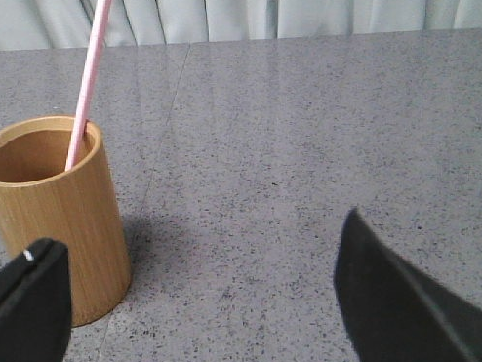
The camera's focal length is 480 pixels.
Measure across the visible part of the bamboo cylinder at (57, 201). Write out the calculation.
Physical span ≈ 14.9 cm
Endpoints: (23, 122), (106, 312)
Span in the image = √((106 - 23)² + (312 - 122)²) = 207 px
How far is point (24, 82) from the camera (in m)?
0.705
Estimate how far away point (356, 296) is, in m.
0.102
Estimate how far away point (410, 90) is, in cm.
57.9
